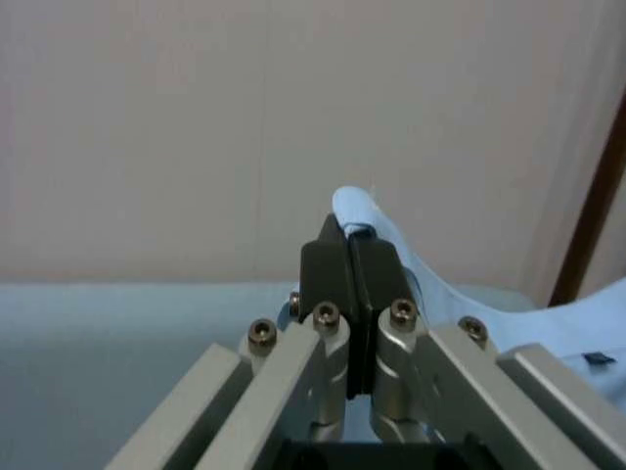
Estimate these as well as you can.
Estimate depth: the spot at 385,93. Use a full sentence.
From where the picture was taken, the spot at 385,93 is about 612 mm away.
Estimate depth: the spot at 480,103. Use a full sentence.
From where the picture was taken, the spot at 480,103 is about 655 mm away.
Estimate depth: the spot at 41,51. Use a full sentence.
From where the picture was taken, the spot at 41,51 is about 487 mm away.
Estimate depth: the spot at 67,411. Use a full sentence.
From where the picture was taken, the spot at 67,411 is about 519 mm away.
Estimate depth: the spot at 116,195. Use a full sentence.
From where the picture was taken, the spot at 116,195 is about 576 mm away.
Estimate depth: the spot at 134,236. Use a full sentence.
From where the picture was taken, the spot at 134,236 is about 606 mm away.
